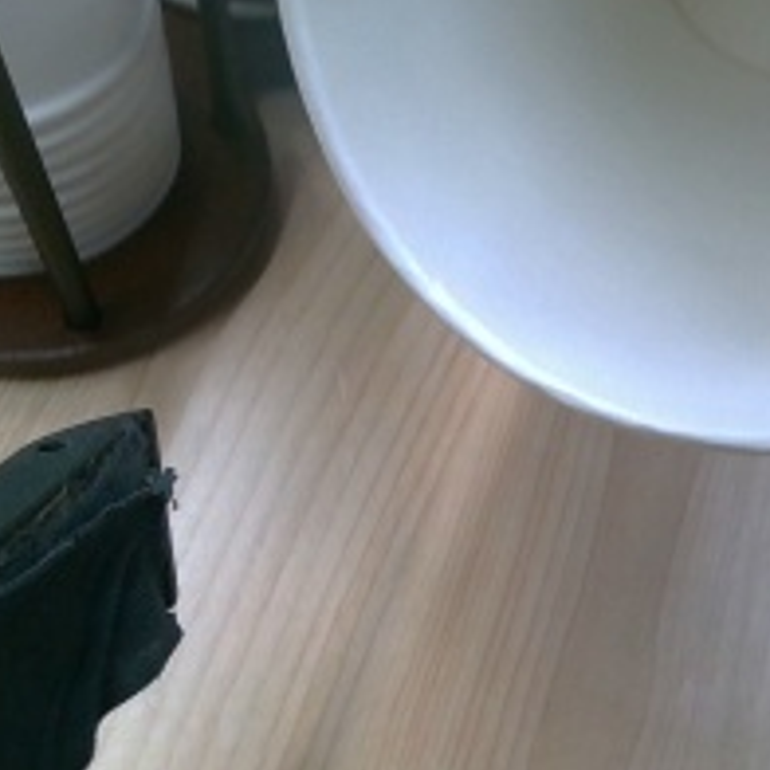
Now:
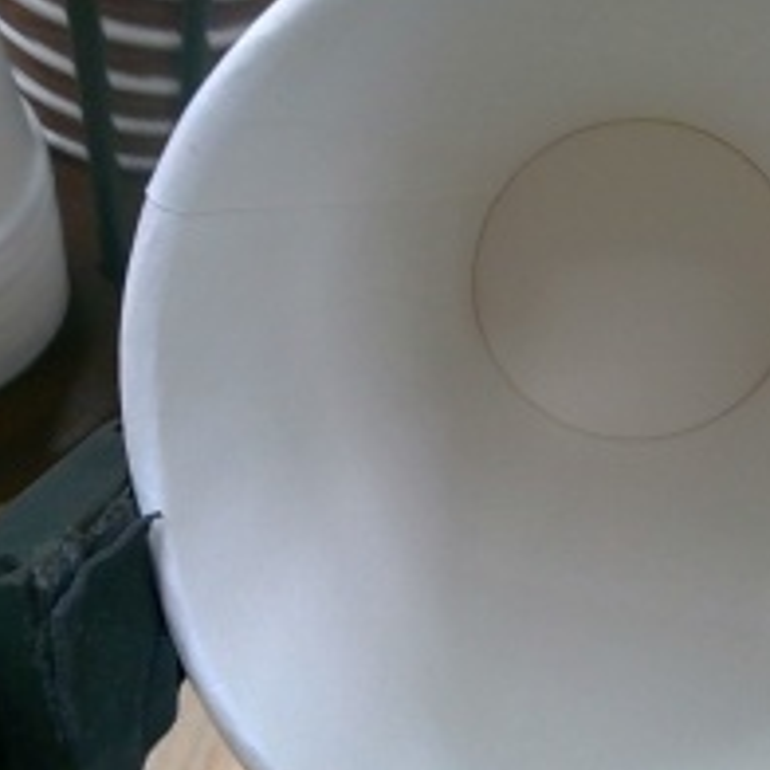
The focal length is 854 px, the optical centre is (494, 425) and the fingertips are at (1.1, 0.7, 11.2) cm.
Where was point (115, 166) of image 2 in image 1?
[227, 15]
